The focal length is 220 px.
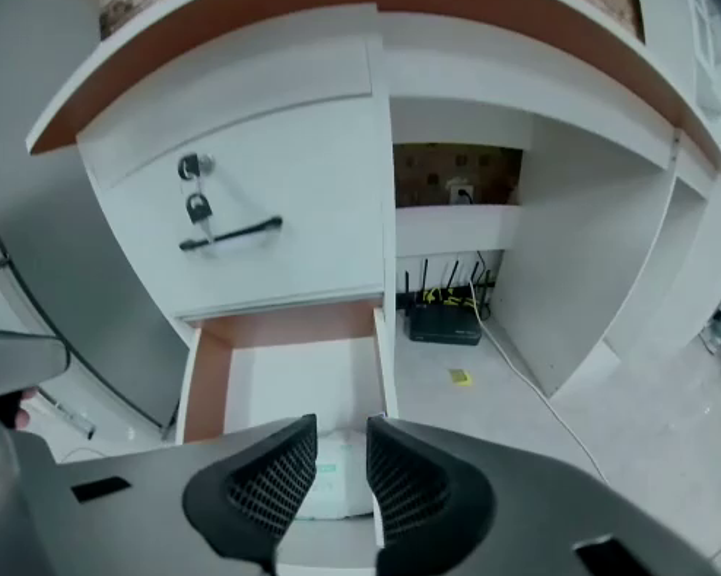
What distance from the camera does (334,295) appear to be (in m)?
0.26

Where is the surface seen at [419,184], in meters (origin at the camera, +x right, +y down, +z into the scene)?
(0.200, -0.348, 0.707)

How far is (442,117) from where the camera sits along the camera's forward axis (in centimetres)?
46.9

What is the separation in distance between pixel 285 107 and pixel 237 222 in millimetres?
121

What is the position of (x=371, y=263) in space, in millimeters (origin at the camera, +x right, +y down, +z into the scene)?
(13, -28, 251)

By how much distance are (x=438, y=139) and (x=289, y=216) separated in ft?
1.66

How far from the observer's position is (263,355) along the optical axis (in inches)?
13.59

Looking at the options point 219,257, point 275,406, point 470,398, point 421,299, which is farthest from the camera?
point 421,299

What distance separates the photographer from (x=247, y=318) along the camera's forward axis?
265mm

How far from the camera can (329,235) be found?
230 mm

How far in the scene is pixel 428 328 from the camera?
80.1 centimetres

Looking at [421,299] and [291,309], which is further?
[421,299]

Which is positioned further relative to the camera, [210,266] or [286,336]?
[286,336]

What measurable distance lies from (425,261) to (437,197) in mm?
232

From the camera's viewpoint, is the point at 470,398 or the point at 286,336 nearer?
the point at 286,336

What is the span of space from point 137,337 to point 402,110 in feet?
2.78

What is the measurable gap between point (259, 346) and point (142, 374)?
379 millimetres

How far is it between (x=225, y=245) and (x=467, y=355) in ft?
2.59

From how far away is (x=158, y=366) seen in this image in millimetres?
435

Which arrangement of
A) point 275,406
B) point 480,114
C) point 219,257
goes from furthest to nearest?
point 480,114
point 275,406
point 219,257

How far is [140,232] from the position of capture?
0.629ft

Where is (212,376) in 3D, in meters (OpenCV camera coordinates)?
(-0.219, 0.131, 0.272)

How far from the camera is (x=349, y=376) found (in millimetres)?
327
